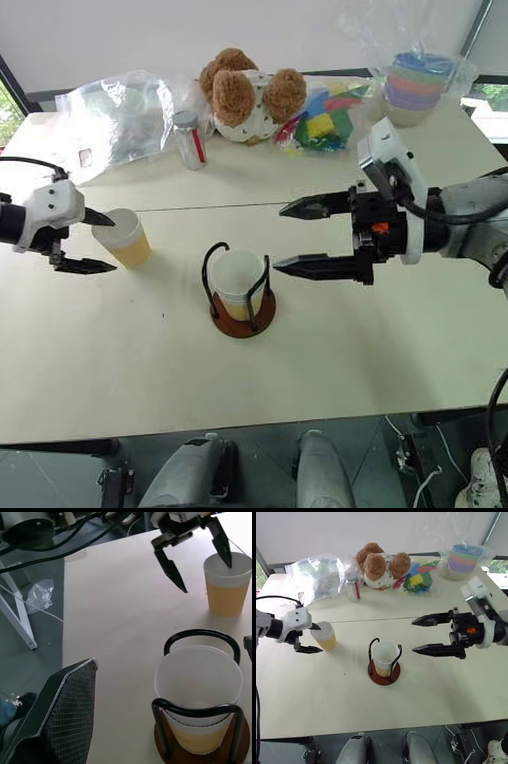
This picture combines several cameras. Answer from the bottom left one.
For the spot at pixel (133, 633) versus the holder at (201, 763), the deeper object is the spot at pixel (133, 633).
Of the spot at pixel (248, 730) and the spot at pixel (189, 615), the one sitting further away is the spot at pixel (189, 615).
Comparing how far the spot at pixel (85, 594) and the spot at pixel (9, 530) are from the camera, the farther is the spot at pixel (85, 594).
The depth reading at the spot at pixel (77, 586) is 0.53 meters.
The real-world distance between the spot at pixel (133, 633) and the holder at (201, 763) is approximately 0.22 meters.
